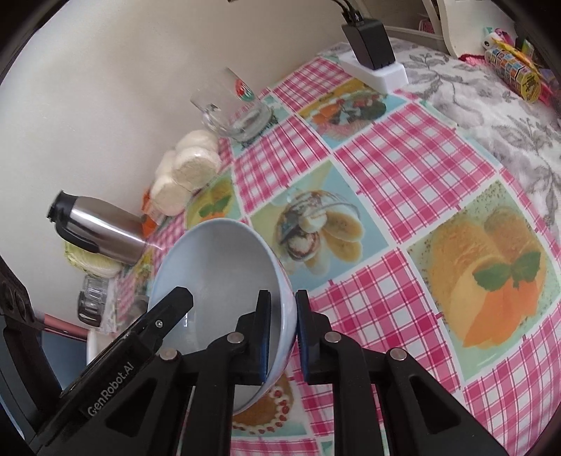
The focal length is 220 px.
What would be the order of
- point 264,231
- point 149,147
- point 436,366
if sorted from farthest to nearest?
point 149,147, point 264,231, point 436,366

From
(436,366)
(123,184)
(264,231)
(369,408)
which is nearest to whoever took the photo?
(369,408)

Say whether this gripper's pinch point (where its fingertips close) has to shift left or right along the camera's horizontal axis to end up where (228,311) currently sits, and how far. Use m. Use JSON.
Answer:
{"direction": "left", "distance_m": 0.036}

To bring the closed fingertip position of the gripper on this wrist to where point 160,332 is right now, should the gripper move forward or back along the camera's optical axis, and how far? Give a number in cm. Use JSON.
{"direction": "back", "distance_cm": 2.0}

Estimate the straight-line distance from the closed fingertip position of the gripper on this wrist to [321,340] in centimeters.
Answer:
5.6

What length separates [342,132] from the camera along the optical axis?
21.4cm

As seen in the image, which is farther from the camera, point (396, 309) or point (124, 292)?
point (124, 292)

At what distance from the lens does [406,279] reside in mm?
135

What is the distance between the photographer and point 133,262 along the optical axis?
0.45 metres

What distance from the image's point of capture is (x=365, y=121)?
0.656 ft

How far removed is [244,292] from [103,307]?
0.77m

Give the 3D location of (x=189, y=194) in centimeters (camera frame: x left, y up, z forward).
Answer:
(15.5, 8.1, 34.2)

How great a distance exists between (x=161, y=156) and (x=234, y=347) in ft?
1.81

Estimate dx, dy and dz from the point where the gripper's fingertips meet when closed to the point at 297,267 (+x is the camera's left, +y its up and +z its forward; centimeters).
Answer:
(-1.5, 1.3, 6.4)

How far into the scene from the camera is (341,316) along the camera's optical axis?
15.5 cm

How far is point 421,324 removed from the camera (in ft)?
0.39

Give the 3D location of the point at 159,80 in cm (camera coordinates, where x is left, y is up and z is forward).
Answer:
(26.2, 35.0, 31.4)

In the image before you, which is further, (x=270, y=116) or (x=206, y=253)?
(x=270, y=116)

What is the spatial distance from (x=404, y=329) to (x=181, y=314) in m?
0.16

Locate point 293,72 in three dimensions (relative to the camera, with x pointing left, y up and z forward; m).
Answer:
(-0.028, 0.328, 0.324)

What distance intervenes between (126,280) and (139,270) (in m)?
0.10

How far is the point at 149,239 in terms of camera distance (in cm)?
43.7

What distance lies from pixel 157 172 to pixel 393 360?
16.89 inches

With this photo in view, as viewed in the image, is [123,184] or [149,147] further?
[123,184]

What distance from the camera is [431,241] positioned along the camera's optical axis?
13.2 cm

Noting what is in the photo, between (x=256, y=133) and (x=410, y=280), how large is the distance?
0.31m

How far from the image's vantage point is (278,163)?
25.2cm
